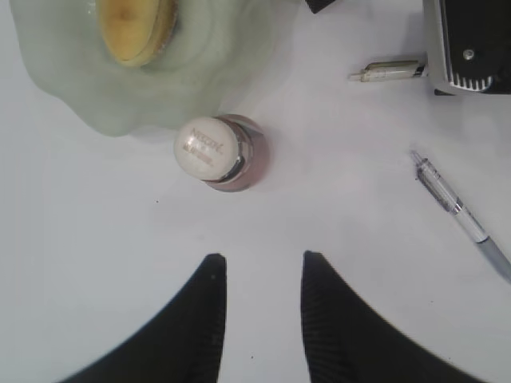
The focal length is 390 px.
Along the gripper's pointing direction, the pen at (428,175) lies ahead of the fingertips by 22 centimeters.
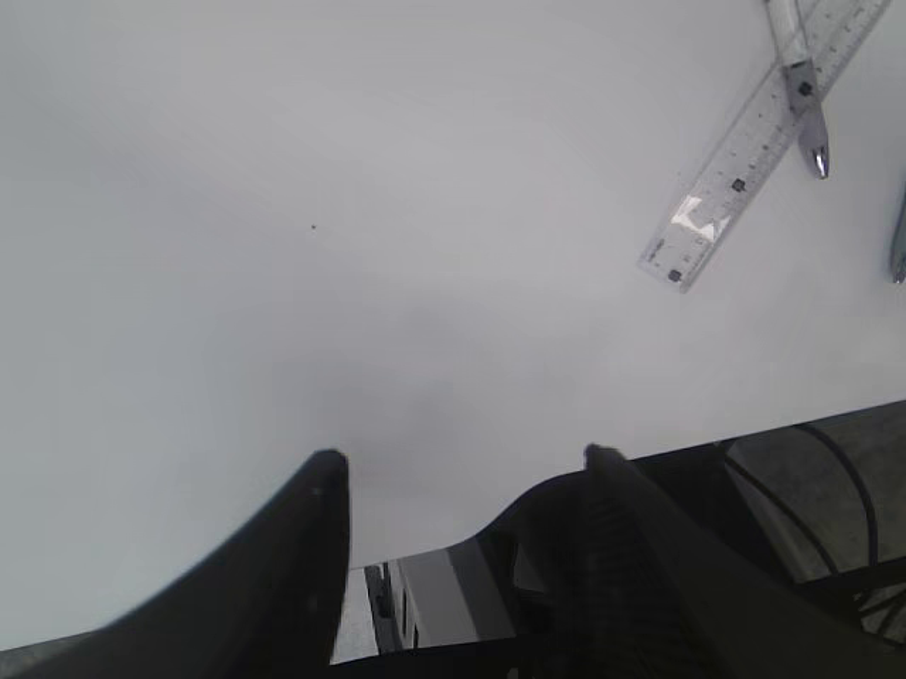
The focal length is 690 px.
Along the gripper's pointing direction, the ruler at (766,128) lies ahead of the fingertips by 24 centimeters.
